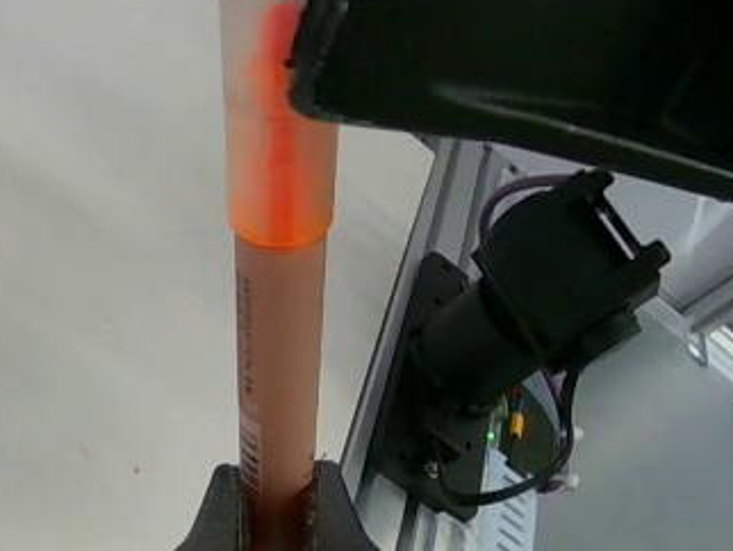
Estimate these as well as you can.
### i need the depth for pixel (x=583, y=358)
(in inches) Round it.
18

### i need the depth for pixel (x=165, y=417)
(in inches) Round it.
16

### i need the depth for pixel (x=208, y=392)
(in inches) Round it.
17

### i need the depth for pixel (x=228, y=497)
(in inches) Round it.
5

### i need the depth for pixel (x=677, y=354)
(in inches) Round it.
31

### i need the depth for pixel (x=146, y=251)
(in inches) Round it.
18

